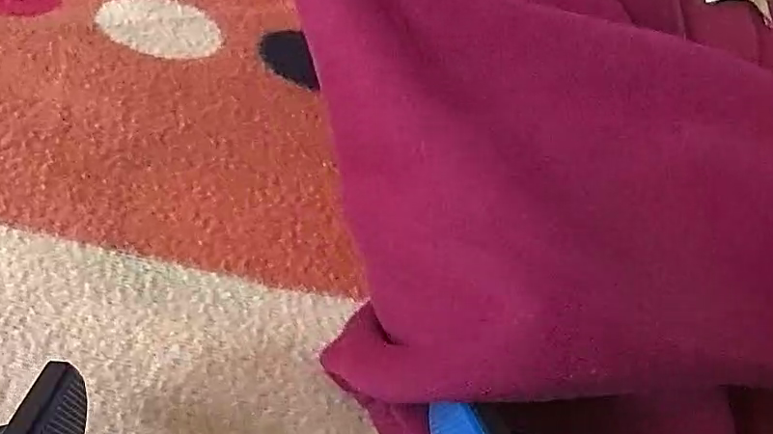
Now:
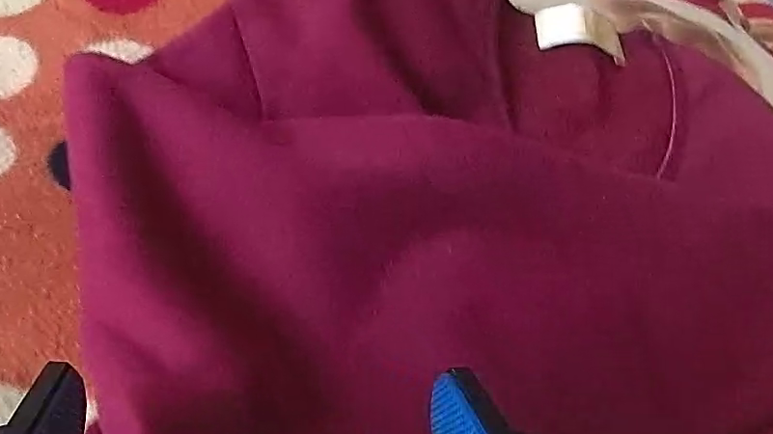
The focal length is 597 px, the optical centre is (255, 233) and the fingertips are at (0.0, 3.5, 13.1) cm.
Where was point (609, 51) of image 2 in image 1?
[763, 12]
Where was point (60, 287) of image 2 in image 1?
[289, 174]
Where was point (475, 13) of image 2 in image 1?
out of view
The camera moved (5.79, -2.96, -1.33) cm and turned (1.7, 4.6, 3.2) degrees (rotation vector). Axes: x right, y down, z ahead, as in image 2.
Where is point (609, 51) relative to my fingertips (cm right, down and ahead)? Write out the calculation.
Match in image 1: (763, 12)
Lens distortion: too large to triangulate
Depth ≈ 22.4 cm
Right of the camera ≈ 15.8 cm
Down from the camera ≈ -8.1 cm
Offset = (right, down, depth) − fingertips = (15.8, -8.1, 22.4) − (0.0, 3.5, 13.1) = (15.8, -11.6, 9.3) cm
Is that point where the fingertips would close? no
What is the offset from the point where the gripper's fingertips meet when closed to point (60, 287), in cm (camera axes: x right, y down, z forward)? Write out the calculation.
Match in image 1: (289, 174)
Lens distortion: small
Without the rotation = (289, 174) rotated by (-1.7, -4.6, -3.2) degrees = (238, 191)
Parallax in x = 238 − 60 = 178 px
Pixels from centre = 238 − 255 = -17 px
Depth = (focal length × move right − pixels from centre × move ahead) ÷ parallax = (597 × 5.79 − (-17) × (-1.33)) ÷ 178 = (3456.63 − 22.61) ÷ 178 = 3434.02 ÷ 178 = 19.3 cm
Right of the camera ≈ -6.6 cm
Down from the camera ≈ 1.8 cm
Offset = (right, down, depth) − fingertips = (-6.6, 1.8, 19.3) − (0.0, 3.5, 13.1) = (-6.6, -1.7, 6.2) cm
Is that point where the fingertips would close? no
